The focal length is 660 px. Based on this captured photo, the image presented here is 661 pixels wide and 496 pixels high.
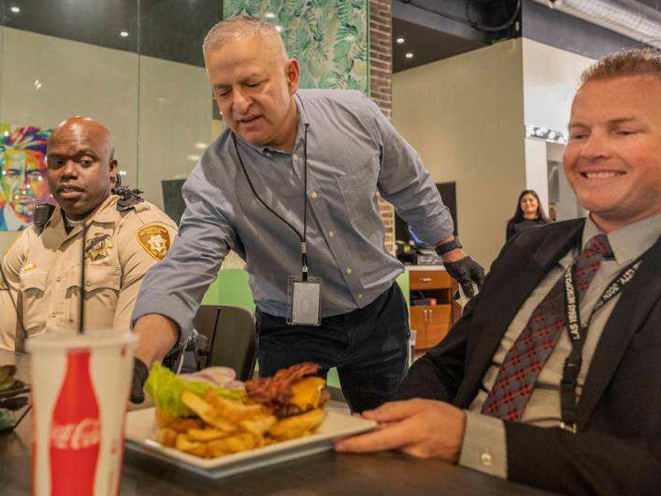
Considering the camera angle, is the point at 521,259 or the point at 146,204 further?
the point at 146,204

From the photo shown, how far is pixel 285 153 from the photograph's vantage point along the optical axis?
2.11 meters

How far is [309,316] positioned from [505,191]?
295 inches

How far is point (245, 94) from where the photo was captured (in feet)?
6.11

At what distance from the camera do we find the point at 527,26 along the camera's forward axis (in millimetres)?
8854

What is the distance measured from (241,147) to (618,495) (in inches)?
59.9

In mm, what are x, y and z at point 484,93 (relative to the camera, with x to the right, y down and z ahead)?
(2132, -2148, 9271)

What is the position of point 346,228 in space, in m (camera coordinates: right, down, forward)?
(0.05, -0.07, 2.22)

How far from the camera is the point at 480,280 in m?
2.41

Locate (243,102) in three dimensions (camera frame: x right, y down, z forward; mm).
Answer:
(-244, -407, 1854)

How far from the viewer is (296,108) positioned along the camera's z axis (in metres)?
2.16

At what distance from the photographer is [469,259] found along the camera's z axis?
2523 millimetres

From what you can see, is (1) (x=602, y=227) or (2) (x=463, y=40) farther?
(2) (x=463, y=40)

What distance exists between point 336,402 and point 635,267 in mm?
1470

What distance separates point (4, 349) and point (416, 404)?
173cm

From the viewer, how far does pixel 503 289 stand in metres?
1.49

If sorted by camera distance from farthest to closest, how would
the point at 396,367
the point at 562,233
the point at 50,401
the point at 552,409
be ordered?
the point at 396,367 → the point at 562,233 → the point at 552,409 → the point at 50,401

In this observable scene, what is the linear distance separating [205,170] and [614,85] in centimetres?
120

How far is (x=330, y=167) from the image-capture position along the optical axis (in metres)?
2.17

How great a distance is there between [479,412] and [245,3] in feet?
18.4

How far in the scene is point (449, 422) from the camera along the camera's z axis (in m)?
0.99

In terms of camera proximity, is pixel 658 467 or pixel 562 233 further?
pixel 562 233

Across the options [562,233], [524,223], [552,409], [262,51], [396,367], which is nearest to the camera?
[552,409]
